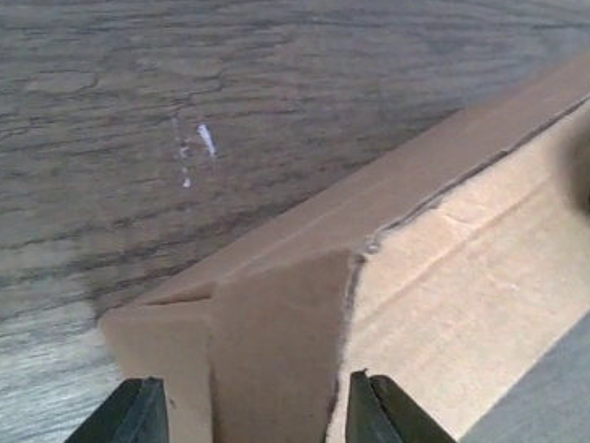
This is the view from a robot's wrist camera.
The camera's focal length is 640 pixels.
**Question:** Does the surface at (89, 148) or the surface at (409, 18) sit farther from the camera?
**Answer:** The surface at (409, 18).

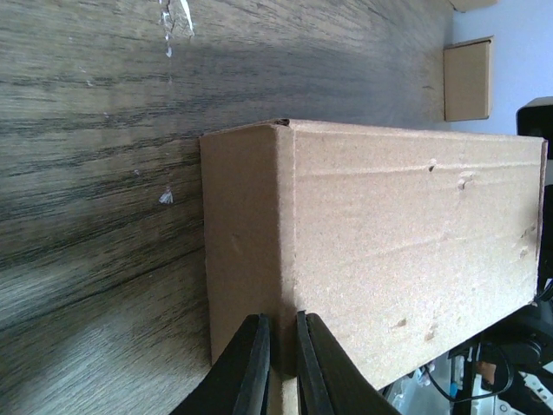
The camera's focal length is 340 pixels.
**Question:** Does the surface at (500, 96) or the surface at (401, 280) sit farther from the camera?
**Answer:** The surface at (500, 96).

